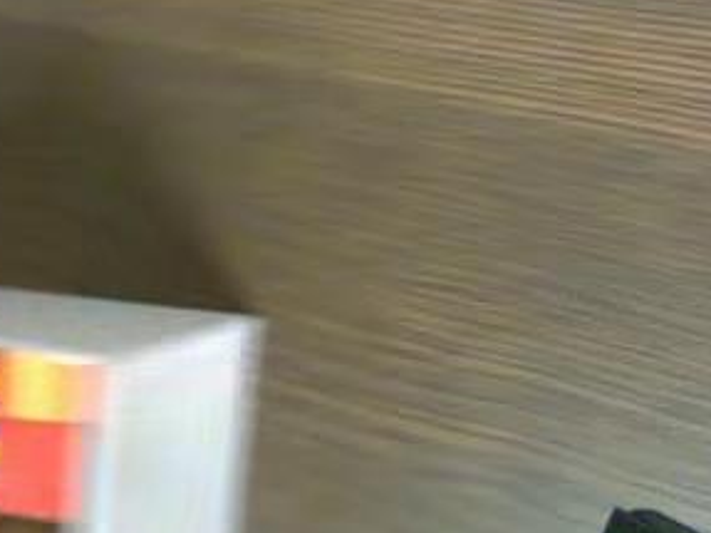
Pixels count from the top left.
What's the depth of the spot at pixel (618, 211) in this frame?
8.9 in
Distance of the spot at pixel (660, 380) from the lens?
8.9 in
Find the depth of the spot at pixel (211, 184).
9.5 in
What distance separates the spot at pixel (55, 132) from the camera?
9.7 in
At what distance from the camera does the spot at pixel (429, 472) appear?
9.2 in
depth of the spot at pixel (672, 256)
8.9 in
Estimate the camera's range to the spot at pixel (662, 83).
8.9 in
